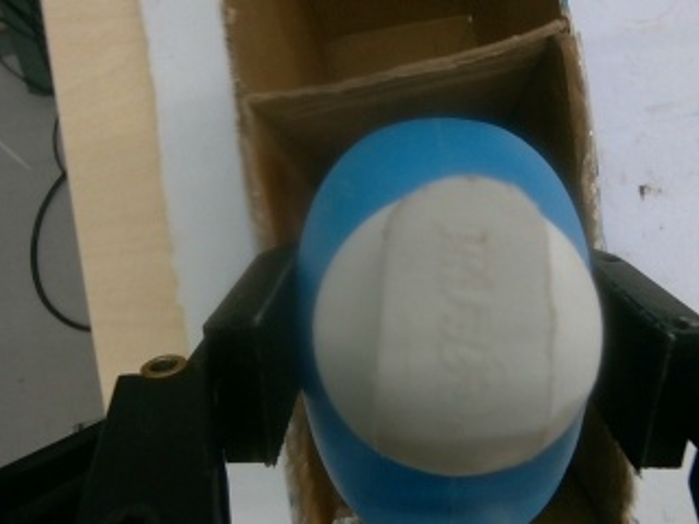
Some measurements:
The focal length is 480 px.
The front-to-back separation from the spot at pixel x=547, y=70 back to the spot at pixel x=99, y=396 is 96 centimeters.
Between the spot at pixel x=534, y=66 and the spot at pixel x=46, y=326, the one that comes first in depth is the spot at pixel x=534, y=66.
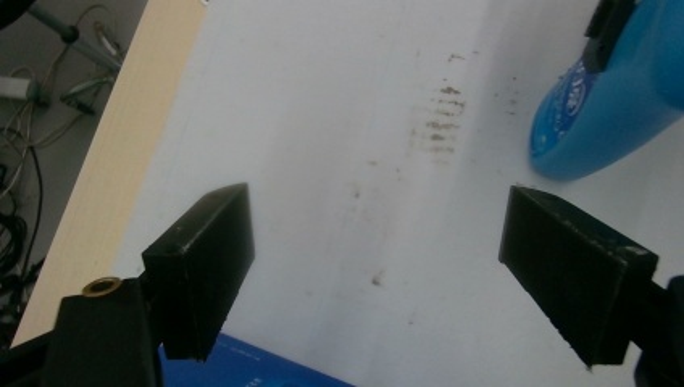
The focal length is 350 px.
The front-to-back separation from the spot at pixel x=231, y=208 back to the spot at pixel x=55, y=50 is 120 centimeters.
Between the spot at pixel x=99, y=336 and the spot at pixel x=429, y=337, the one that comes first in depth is the spot at pixel x=99, y=336.
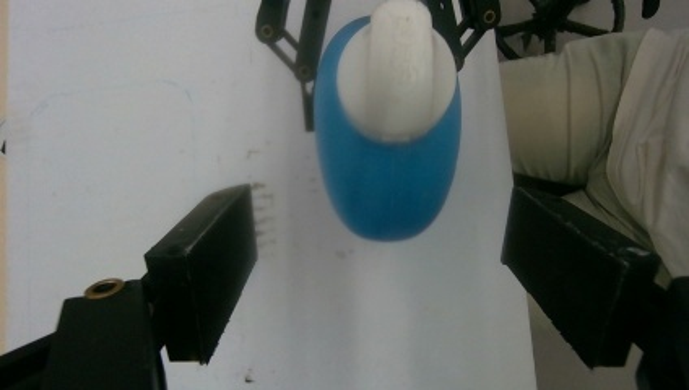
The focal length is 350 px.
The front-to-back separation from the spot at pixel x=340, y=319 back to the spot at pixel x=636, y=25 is 62 centimeters.
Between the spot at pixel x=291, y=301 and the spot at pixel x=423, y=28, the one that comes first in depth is the spot at pixel x=423, y=28.
